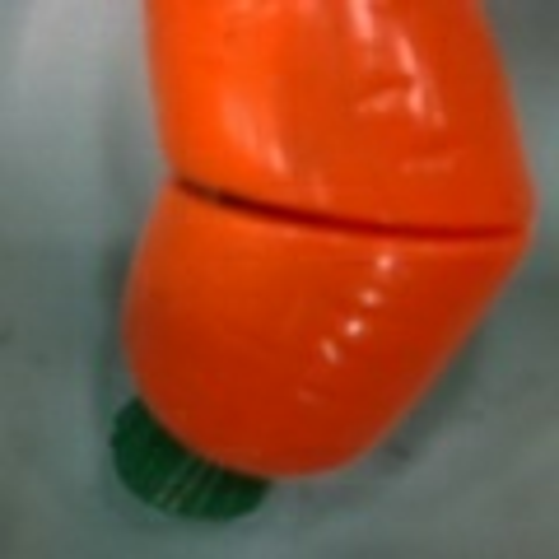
Tell me the distance from the camera to pixel (x=72, y=430). A rough figure will do.
Answer:
~9 centimetres.
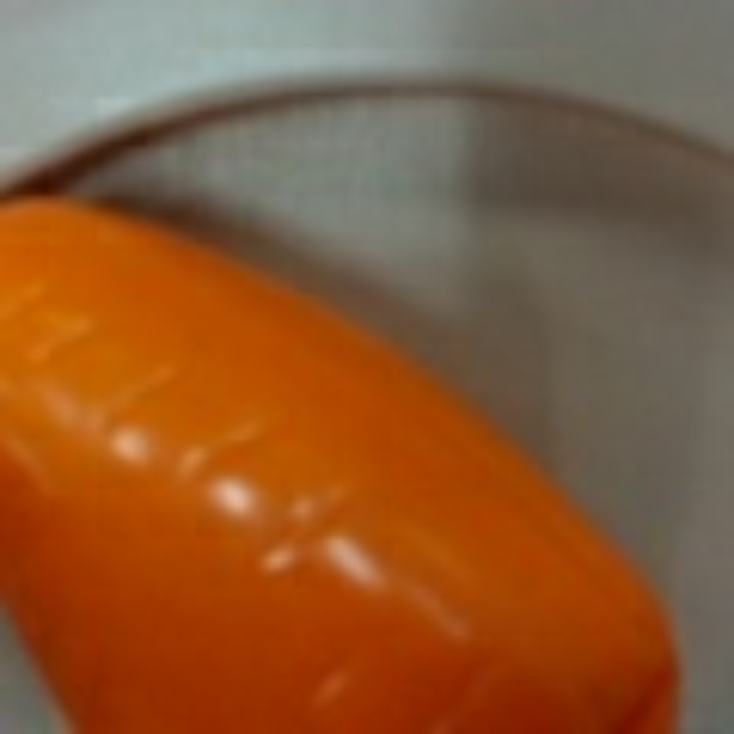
Tell me the distance from the camera to pixel (x=639, y=455). A rough figure will do.
Answer:
~8 centimetres.
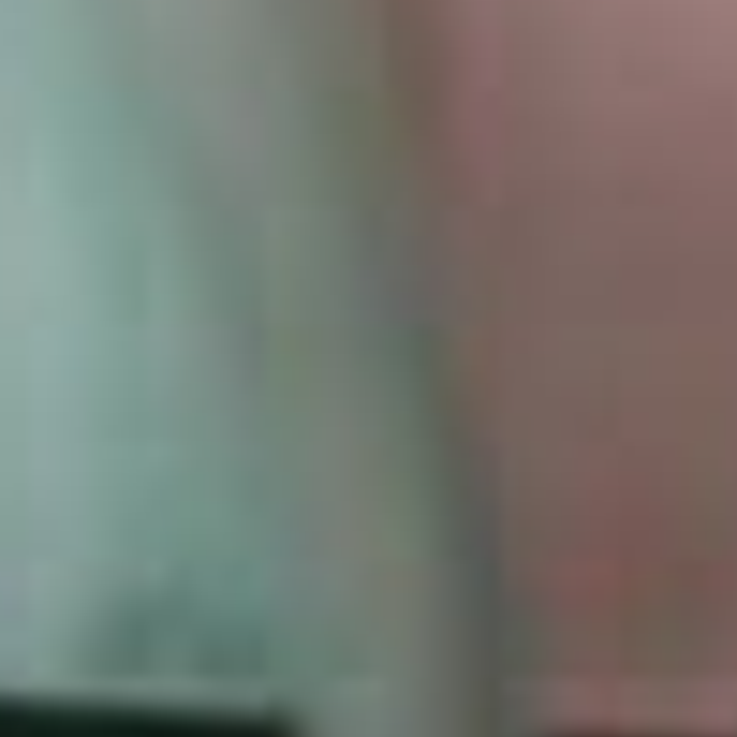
Tell me the distance from the camera to pixel (x=523, y=95). A rough figure will do.
Answer:
~19 centimetres.
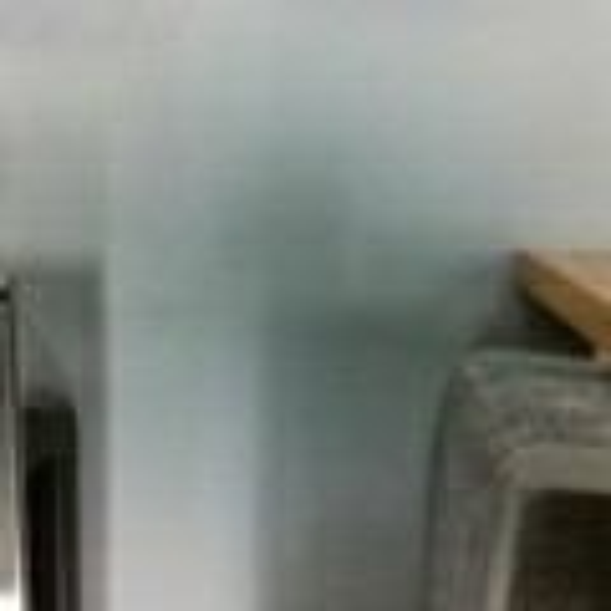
Tell me the distance from the camera to pixel (x=404, y=302). A rough figure will do.
Answer:
~29 centimetres.
